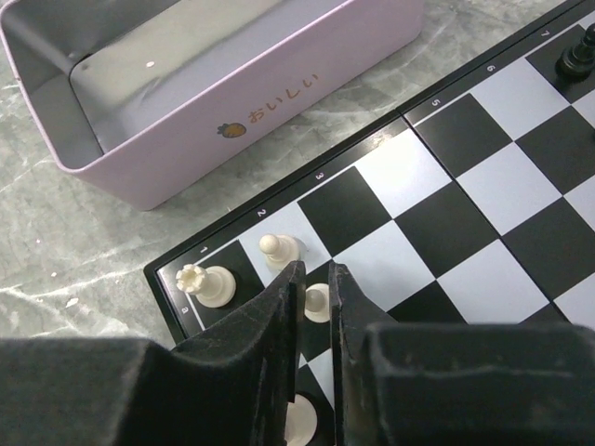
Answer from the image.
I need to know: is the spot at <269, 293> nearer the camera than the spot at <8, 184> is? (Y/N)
Y

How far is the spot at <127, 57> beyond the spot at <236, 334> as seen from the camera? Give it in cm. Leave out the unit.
17

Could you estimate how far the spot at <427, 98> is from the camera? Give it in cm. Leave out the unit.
19

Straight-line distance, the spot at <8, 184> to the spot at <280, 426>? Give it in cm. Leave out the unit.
24

